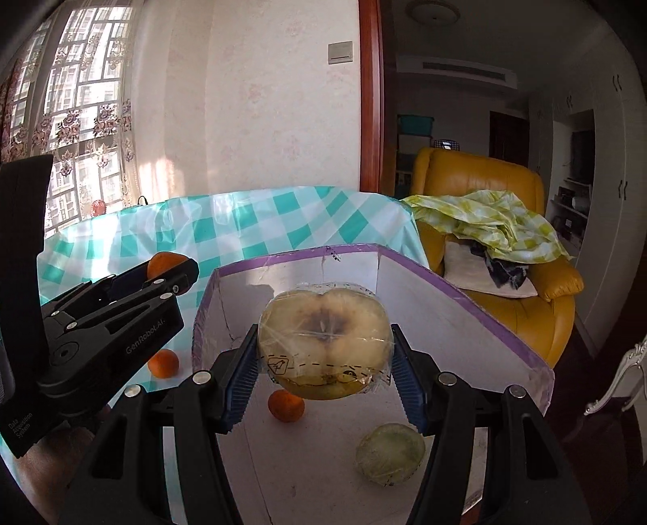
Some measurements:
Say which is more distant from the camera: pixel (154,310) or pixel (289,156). pixel (289,156)
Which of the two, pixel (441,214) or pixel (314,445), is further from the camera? pixel (441,214)
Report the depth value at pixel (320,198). about 24.5 inches
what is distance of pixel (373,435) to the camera about 7.2 inches
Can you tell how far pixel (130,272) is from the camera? about 5.8 inches
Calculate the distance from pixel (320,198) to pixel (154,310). about 22.4 inches
